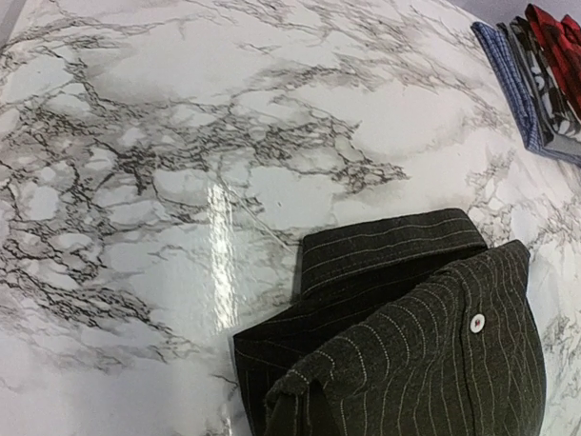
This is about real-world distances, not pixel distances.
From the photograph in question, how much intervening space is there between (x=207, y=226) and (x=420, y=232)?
0.436 ft

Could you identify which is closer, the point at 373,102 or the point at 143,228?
the point at 143,228

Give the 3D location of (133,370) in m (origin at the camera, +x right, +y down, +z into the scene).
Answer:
(-0.084, 0.081, 0.145)

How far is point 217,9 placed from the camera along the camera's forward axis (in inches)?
8.95

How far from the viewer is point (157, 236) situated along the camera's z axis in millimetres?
169

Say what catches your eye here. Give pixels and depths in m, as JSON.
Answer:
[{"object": "blue checked shirt", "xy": [509, 83], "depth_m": 0.338}]

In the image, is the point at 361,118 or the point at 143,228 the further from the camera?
the point at 361,118

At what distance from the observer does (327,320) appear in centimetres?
16.5

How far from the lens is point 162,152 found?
182 millimetres

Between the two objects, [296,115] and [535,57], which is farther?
[535,57]

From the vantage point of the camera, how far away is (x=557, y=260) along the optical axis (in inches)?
11.72

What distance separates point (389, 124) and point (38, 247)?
265 millimetres

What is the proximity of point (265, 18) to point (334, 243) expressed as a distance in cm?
19.9

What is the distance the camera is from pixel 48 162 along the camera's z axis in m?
0.16

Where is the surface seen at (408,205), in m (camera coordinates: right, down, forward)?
(0.089, -0.010, 0.232)

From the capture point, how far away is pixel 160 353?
0.15 m

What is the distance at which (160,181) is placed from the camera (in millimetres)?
178

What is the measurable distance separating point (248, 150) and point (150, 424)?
173 millimetres
